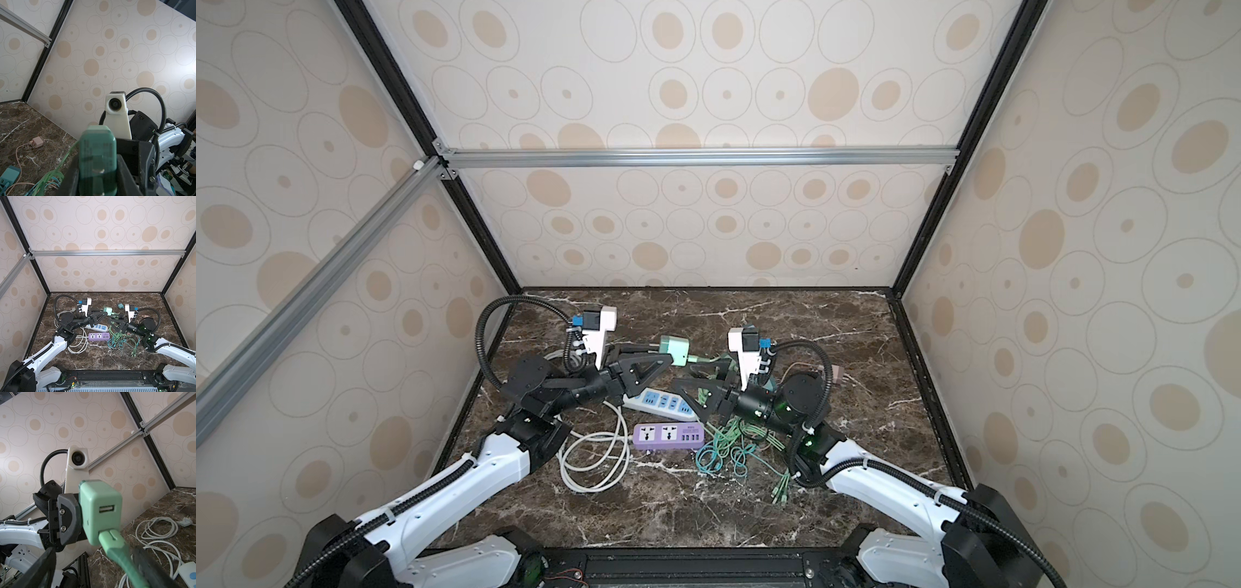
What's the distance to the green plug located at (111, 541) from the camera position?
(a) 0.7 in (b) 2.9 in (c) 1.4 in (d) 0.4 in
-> b
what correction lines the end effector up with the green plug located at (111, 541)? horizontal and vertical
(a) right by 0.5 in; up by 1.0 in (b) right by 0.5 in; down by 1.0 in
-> a
